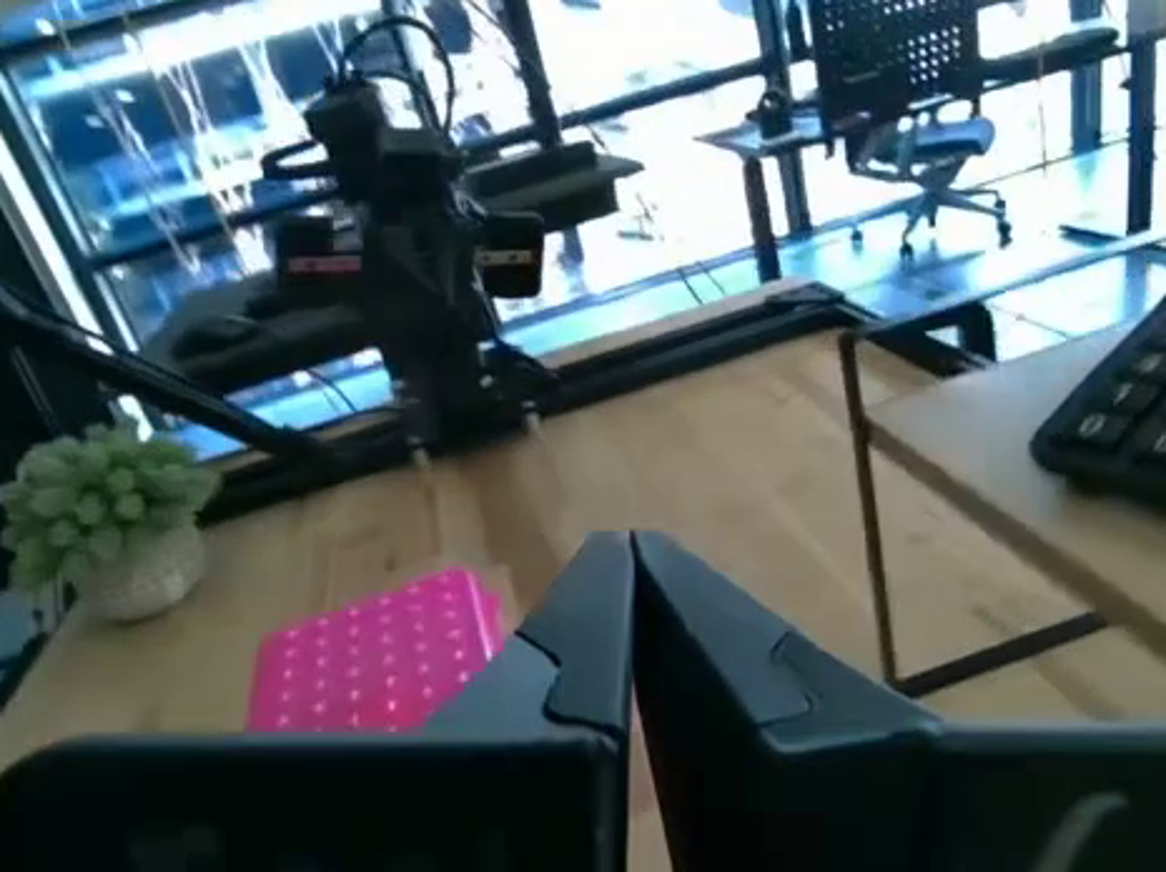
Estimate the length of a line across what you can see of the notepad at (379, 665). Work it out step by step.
Actual size ≈ 12.6 cm
Endpoints: (250, 712), (500, 623)
Size in pixels = √((500 − 250)² + (712 − 623)²) = 265 px
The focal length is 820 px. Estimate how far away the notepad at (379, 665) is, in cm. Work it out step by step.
Depth = focal length × actual size / size in pixels = 820 × 12.6 / 265 = 39.0 cm
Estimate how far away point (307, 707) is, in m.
0.376
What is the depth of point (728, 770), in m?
0.067
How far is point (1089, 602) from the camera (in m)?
0.213
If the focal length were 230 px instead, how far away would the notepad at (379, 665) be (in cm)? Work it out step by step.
Depth = focal length × actual size / size in pixels = 230 × 12.6 / 265 = 10.9 cm
